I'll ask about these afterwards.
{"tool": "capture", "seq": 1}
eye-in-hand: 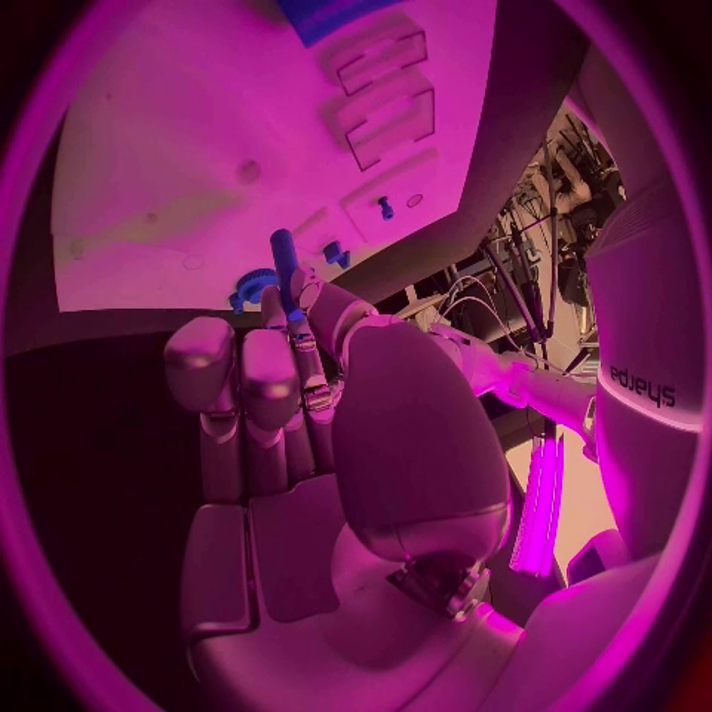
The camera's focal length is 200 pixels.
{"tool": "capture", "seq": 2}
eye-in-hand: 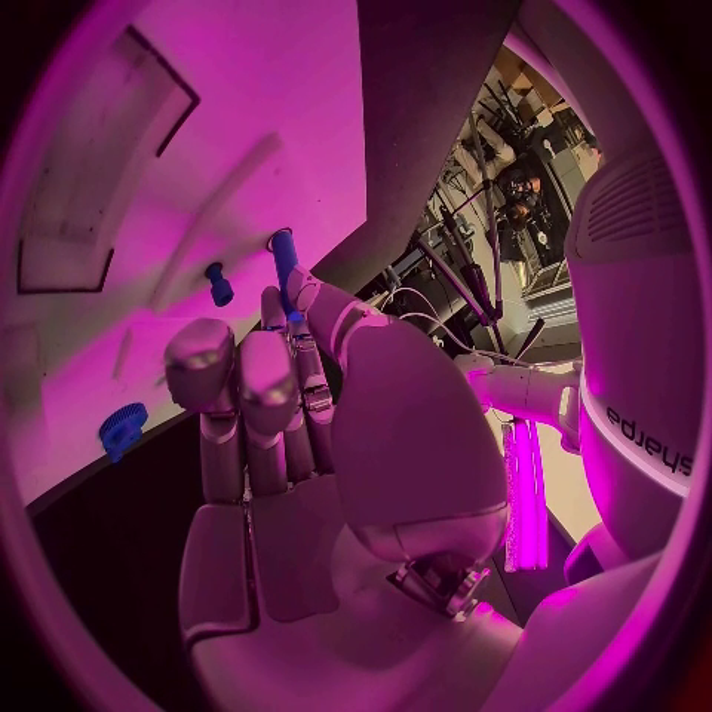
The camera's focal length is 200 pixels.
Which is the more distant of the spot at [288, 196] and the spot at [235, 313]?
the spot at [235, 313]
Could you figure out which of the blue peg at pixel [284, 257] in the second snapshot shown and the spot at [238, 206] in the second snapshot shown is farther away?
the blue peg at pixel [284, 257] in the second snapshot shown
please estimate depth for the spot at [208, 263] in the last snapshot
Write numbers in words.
ten centimetres
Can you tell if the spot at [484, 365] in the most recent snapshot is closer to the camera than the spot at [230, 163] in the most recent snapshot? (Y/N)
N
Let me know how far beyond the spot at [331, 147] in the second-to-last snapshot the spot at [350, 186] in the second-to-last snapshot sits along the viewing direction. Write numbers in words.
five centimetres
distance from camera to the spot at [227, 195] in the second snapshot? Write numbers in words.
eight centimetres
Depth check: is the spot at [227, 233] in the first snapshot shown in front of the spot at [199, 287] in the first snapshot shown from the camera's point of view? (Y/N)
Y
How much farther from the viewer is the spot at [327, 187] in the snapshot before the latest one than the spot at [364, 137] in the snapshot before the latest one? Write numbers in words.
six centimetres
